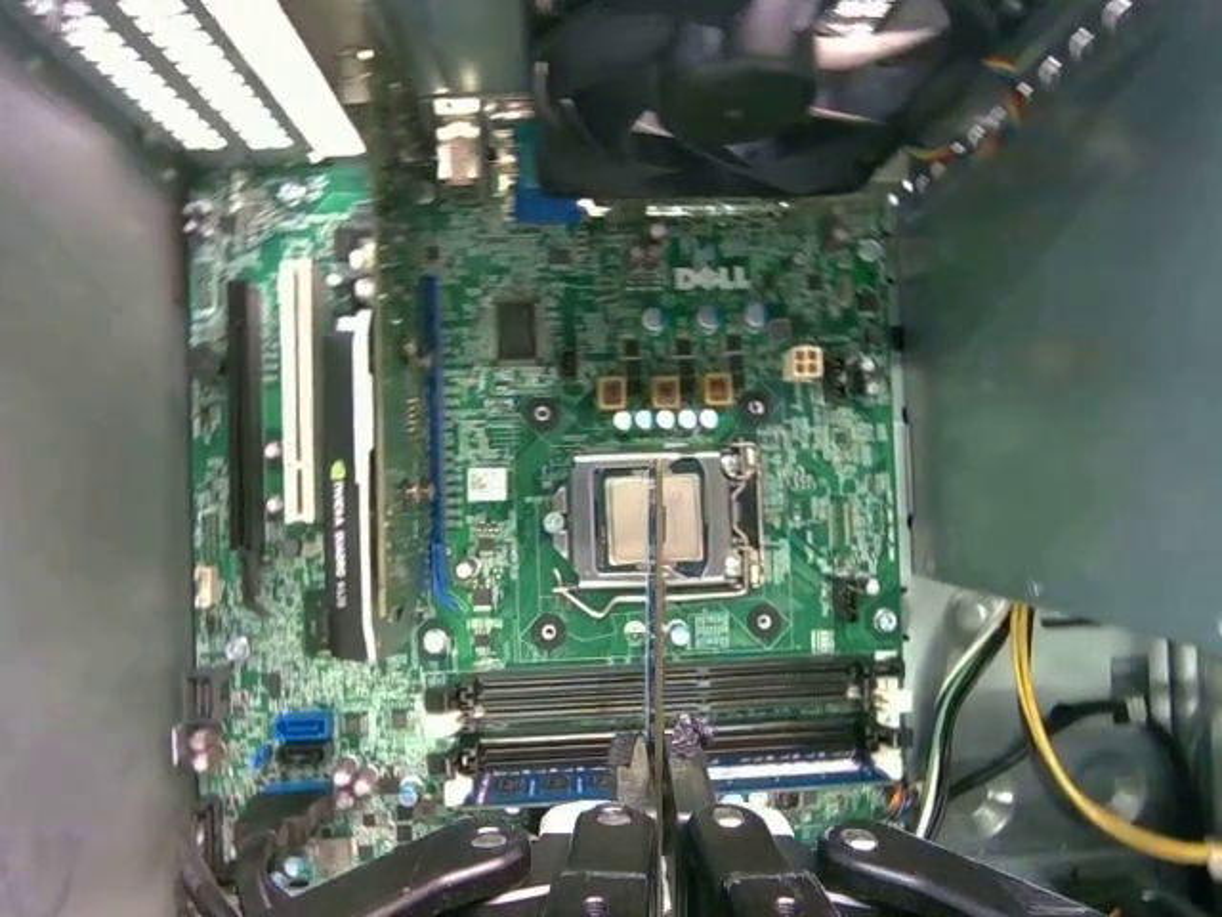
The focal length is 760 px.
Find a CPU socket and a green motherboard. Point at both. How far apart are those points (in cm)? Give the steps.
CPU socket: pixel (711, 488), depth ≈ 26.1 cm
Green motherboard: pixel (443, 386), depth ≈ 26.2 cm
Gap across the image ≈ 9.9 cm
Depth gap = 26.2 - 26.1 = 0.1 cm
Total distance = √(gap across the image² + depth gap²) = √(9.9² + 0.1²) = 9.9 cm
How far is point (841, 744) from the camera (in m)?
0.256
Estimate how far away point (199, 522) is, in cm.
25.6
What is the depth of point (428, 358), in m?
0.242
